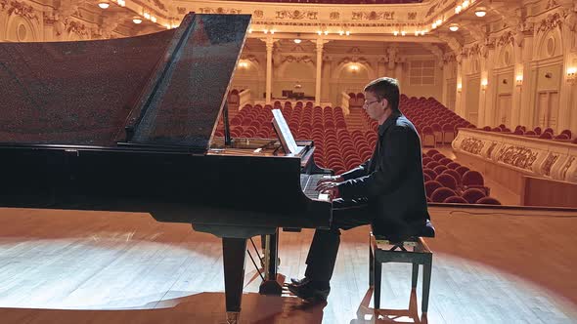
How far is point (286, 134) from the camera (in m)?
3.428
